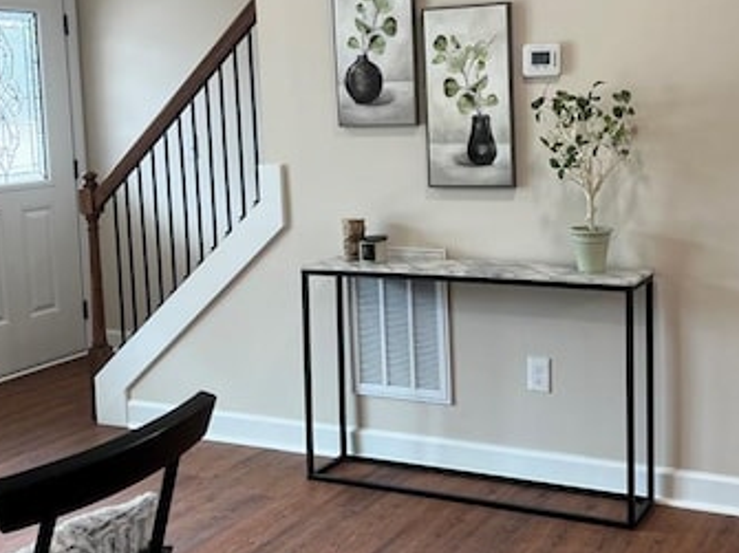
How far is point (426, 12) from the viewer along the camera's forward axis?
11.8 feet

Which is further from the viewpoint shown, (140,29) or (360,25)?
(140,29)

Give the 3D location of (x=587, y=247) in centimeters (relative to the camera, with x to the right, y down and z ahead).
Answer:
(70, -9, 327)

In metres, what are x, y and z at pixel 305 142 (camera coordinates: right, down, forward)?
(-0.24, -0.52, 3.96)

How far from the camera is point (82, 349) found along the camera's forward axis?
602 centimetres

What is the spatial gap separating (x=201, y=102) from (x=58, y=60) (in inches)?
36.1

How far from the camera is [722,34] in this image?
3.12 meters

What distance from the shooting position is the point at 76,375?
5.56 metres

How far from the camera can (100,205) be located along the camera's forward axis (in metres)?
4.64

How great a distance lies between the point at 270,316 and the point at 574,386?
1.29 meters

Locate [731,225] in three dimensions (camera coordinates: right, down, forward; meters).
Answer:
(1.14, -0.16, 3.20)

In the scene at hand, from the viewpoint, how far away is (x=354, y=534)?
133 inches

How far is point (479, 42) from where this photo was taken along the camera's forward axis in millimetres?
3498

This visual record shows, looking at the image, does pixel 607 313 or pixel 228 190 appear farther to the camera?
pixel 228 190

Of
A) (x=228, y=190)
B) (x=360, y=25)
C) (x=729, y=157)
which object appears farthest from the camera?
(x=228, y=190)

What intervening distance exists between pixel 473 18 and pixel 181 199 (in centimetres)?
259

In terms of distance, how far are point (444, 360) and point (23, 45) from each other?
3.20m

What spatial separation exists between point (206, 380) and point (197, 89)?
4.00ft

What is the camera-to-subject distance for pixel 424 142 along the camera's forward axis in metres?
3.70

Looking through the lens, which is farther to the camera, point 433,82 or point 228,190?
point 228,190

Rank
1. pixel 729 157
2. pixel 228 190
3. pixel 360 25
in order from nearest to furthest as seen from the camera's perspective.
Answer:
pixel 729 157, pixel 360 25, pixel 228 190

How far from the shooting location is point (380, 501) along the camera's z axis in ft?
11.9

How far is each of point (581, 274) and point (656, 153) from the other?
1.52 ft
